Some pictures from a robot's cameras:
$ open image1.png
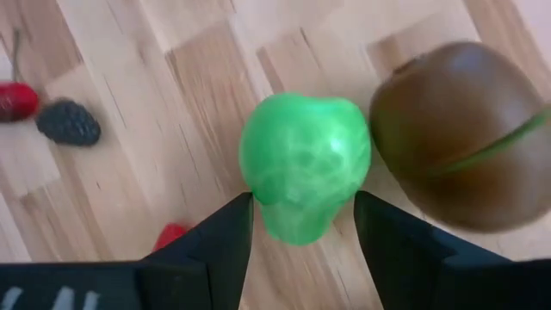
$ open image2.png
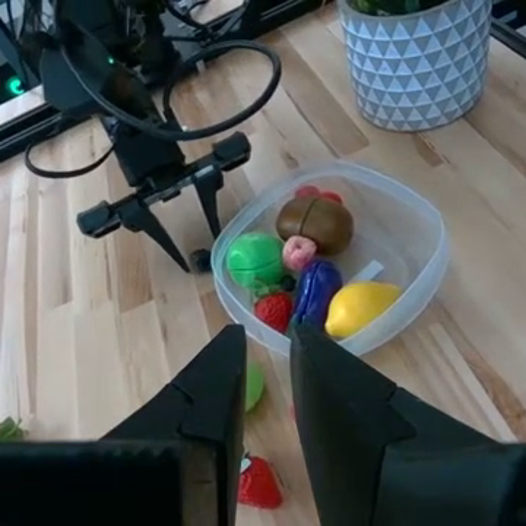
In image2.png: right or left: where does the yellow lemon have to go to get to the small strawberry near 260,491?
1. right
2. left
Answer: 2.
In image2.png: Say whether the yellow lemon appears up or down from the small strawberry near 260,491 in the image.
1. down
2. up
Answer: 2.
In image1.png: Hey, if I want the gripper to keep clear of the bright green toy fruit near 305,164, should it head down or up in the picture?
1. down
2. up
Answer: 1.
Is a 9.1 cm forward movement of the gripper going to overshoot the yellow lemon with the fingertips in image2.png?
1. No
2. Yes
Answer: 1.
